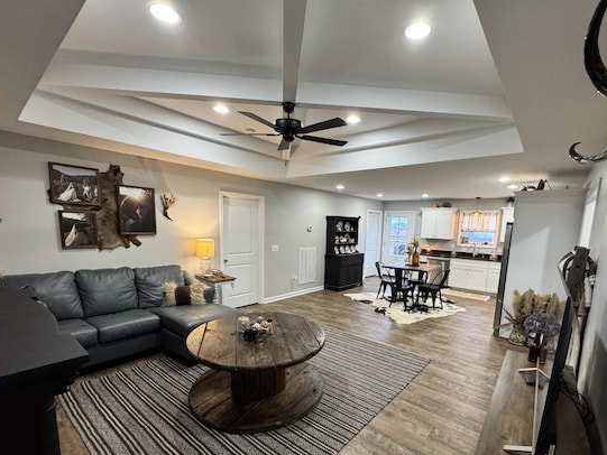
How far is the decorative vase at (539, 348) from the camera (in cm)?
247.1
